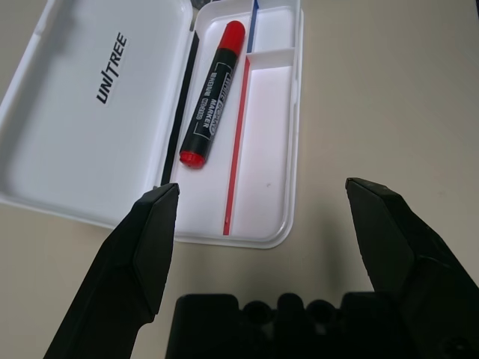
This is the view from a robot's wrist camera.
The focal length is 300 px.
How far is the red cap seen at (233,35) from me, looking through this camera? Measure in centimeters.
The camera sees the red cap seen at (233,35) at a depth of 22.8 centimeters.
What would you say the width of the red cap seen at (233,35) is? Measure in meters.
For the red cap seen at (233,35), the width is 0.016 meters.
